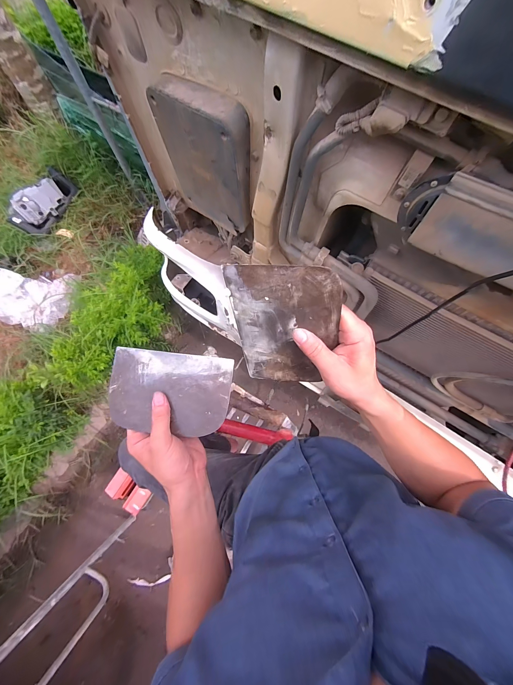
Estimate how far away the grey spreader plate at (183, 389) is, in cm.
34.2
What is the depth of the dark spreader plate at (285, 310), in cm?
30.4
